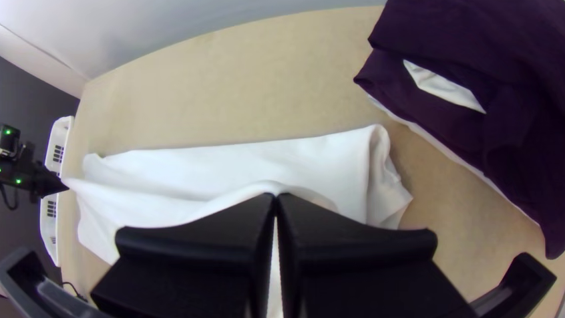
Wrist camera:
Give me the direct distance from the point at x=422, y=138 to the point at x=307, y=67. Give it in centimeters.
15.7 centimeters

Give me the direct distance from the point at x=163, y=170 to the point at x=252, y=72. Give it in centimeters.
18.1 centimeters

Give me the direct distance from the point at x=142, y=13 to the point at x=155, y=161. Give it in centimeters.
43.0 centimeters

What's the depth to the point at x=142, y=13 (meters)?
0.416 meters

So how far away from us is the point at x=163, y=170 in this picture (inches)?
11.2 inches

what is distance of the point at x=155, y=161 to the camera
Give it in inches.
11.5 inches

